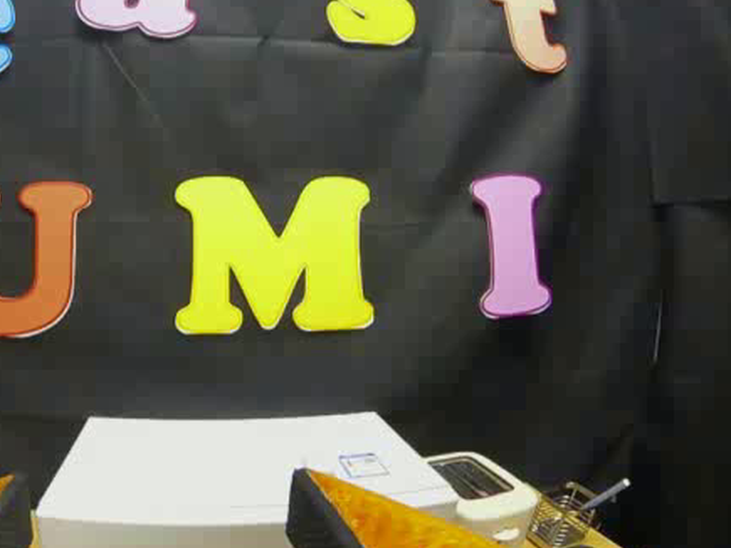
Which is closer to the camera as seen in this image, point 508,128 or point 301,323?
point 301,323

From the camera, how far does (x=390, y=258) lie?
3.241ft

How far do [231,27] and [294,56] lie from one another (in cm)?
13.4

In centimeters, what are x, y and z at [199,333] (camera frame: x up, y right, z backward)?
(-11.6, -27.4, -86.4)

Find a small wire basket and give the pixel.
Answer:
(567, 516)

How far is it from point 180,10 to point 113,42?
0.488 feet

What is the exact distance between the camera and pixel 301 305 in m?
0.934

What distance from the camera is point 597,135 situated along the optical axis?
1106 millimetres

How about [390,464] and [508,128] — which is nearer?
[390,464]

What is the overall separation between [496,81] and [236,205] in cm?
62.1

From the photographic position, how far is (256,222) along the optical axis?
89.9cm

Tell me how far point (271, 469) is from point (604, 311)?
0.860 m

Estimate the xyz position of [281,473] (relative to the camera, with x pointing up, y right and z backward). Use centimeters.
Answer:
(-22.8, -7.1, -50.8)

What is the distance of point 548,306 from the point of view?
42.38 inches

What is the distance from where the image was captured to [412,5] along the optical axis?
1.010 metres

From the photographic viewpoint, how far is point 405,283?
992 mm

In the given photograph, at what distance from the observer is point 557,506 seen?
2.374ft

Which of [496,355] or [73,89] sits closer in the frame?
[73,89]
